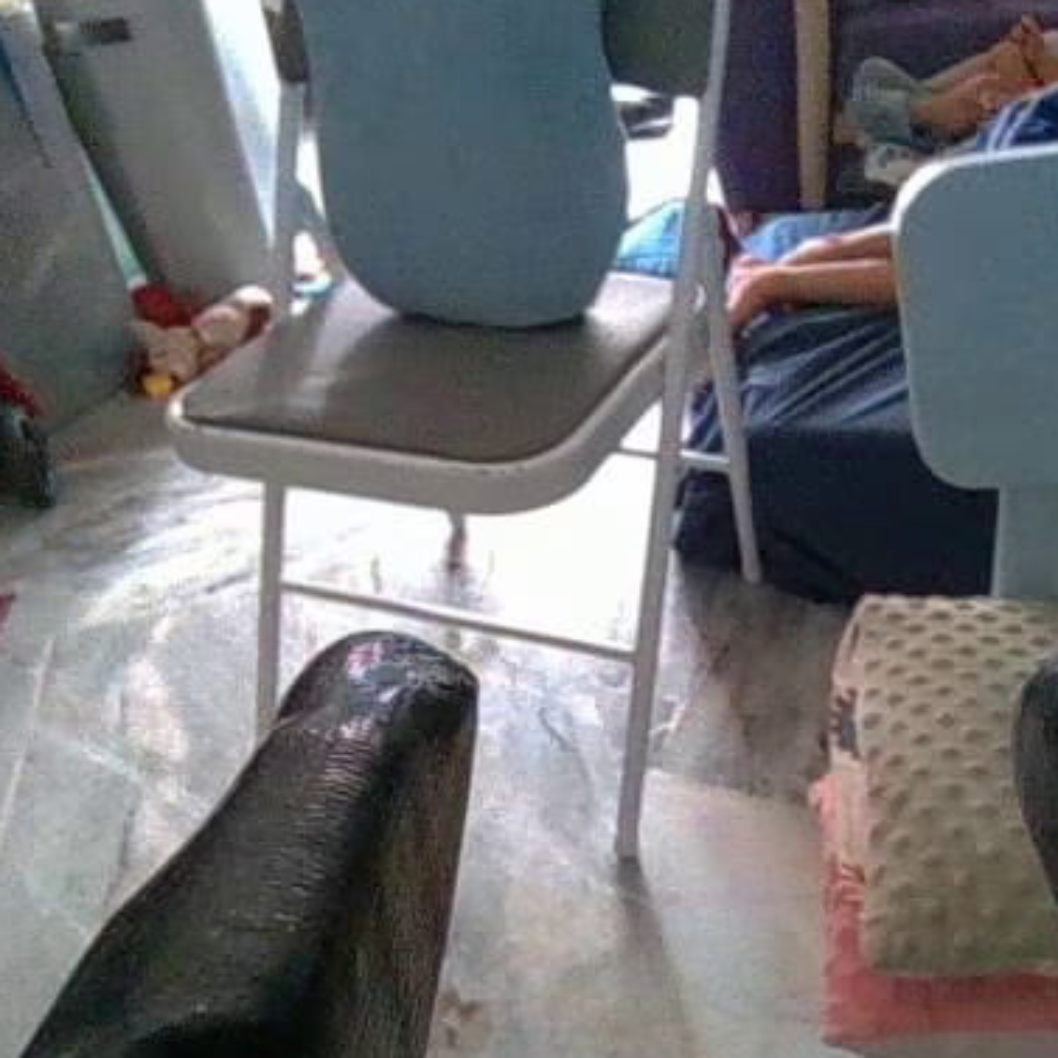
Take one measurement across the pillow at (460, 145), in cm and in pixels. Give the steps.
Physical size ≈ 25.3 cm
Endpoints: (321, 145), (621, 145)
Apparent size = 621 − 321 = 300 px
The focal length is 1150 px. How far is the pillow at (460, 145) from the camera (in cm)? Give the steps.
Distance = focal length × physical size ÷ apparent size = 1150 × 25.3 ÷ 300 = 97.0 cm
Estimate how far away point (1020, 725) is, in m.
0.108
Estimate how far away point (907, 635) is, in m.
0.668
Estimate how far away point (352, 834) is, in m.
0.069
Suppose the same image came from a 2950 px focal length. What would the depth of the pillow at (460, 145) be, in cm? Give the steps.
Distance = focal length × physical size ÷ apparent size = 2950 × 25.3 ÷ 300 = 248.8 cm
